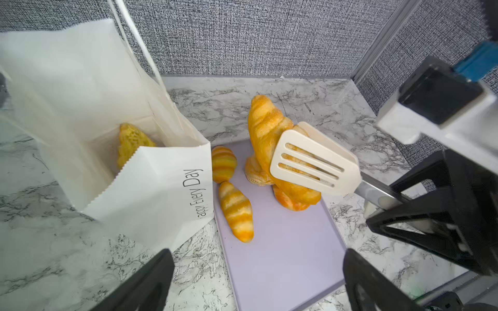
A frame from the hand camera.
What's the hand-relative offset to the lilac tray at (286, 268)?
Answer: The fingertips need to go 6.5 centimeters to the right, 26.7 centimeters down and 16.8 centimeters forward.
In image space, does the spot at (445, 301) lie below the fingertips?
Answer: Yes.
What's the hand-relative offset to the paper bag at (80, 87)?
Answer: The fingertips need to go 23.6 centimeters to the left, 6.3 centimeters up and 19.3 centimeters forward.
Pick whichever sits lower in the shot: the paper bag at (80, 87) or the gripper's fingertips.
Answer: In the shot, the gripper's fingertips appear lower than the paper bag at (80, 87).
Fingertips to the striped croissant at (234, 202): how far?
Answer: About 28.5 centimeters from the striped croissant at (234, 202).
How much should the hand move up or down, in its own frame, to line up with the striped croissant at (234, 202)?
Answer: For the arm to point straight at the striped croissant at (234, 202), its up/down shift in the gripper frame is 15.7 centimeters down.
